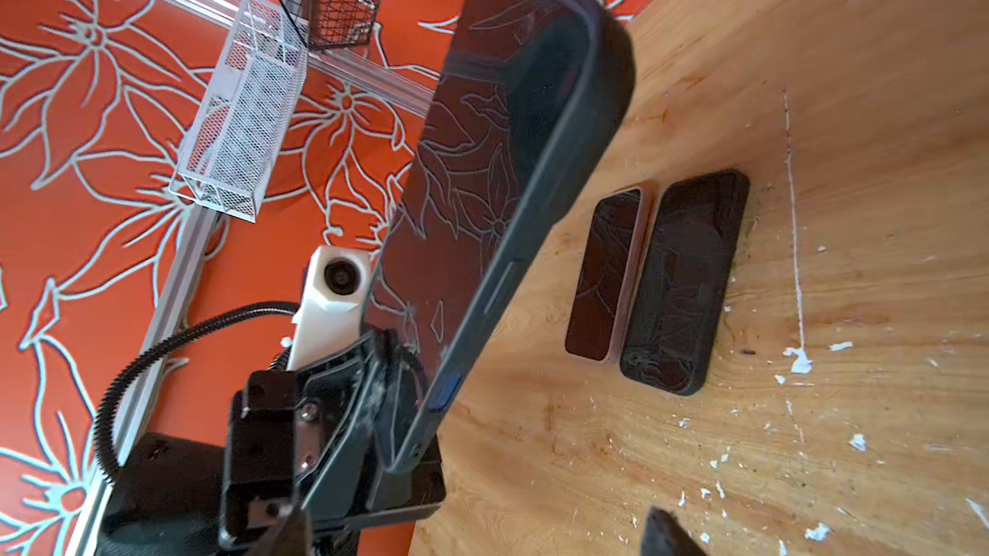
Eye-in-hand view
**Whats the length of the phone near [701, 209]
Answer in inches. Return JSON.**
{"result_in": 5.9}

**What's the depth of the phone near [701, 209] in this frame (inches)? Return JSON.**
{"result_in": 13.1}

